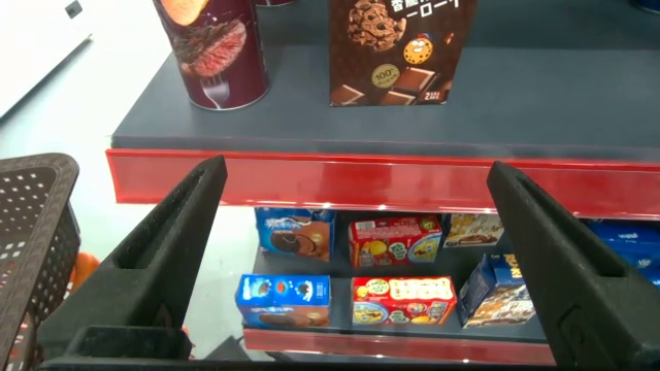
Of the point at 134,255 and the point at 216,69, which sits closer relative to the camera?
the point at 134,255

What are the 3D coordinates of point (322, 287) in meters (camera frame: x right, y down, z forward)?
(-0.011, 0.143, 0.497)

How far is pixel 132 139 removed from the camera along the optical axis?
232 mm

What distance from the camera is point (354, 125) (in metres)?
0.236

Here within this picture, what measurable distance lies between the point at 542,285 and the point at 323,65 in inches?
9.58

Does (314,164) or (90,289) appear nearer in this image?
(90,289)

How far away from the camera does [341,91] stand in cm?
24.0

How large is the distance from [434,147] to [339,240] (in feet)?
1.408

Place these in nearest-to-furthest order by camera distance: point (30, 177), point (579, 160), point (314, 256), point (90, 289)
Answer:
point (90, 289)
point (579, 160)
point (30, 177)
point (314, 256)

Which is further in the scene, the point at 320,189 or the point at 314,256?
the point at 314,256

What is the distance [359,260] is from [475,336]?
215 mm

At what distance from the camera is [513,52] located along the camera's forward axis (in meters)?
0.300

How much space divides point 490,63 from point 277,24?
20.5 centimetres

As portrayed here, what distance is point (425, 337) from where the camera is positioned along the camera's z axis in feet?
1.724

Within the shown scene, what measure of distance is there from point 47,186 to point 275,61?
240 millimetres

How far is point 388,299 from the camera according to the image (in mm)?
490

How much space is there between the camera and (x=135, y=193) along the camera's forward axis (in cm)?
24.2

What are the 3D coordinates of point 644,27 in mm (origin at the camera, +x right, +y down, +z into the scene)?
(310, -161, 330)

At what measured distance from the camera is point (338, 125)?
0.236 meters

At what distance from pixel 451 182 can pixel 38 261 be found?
29.8cm

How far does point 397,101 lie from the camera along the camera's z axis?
247 millimetres

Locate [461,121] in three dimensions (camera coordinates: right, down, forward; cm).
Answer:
(9.4, -4.9, 23.8)

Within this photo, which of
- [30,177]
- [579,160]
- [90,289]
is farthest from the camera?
[30,177]
